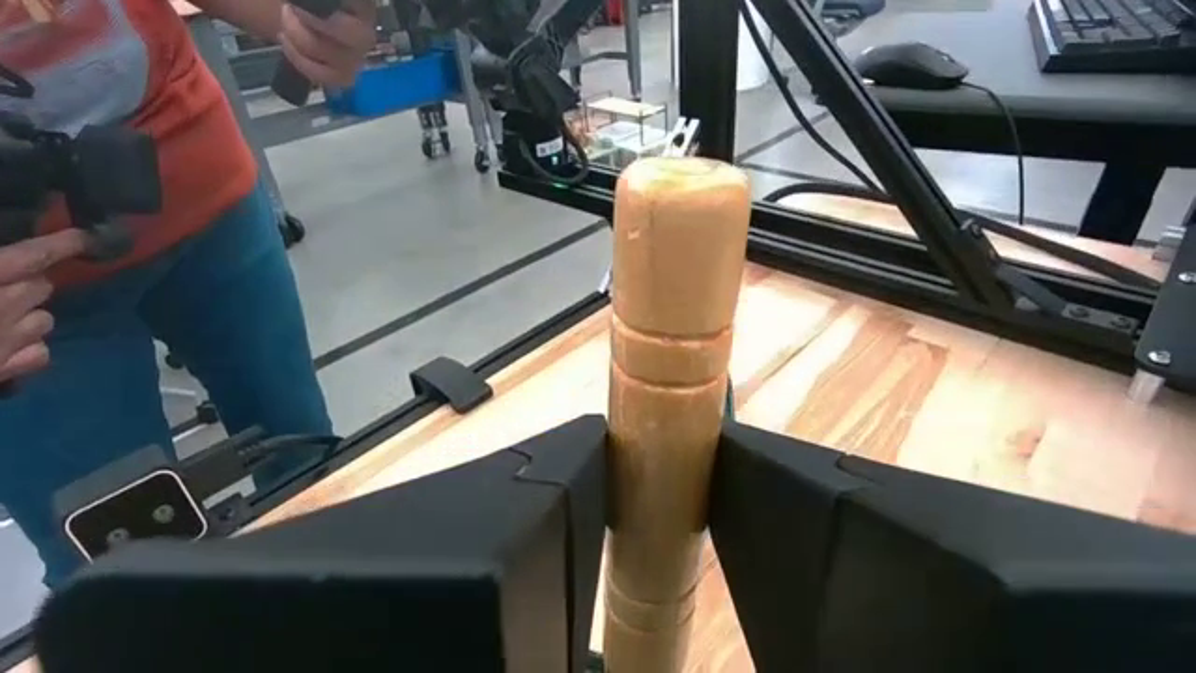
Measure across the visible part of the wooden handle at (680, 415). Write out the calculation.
True size ≈ 1.7 cm
Endpoints: (607, 413), (721, 417)
Apparent size = √((721 - 607)² + (417 - 413)²) = 114 px
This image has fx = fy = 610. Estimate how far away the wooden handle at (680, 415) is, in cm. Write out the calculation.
Distance from the camera = focal length × true size / apparent size = 610 × 1.7 / 114 = 9.1 cm
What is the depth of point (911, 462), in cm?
30.6
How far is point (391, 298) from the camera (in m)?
2.255
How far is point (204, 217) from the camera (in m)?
0.668
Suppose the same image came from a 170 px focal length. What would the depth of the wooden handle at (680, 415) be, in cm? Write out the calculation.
Distance from the camera = focal length × true size / apparent size = 170 × 1.7 / 114 = 2.5 cm
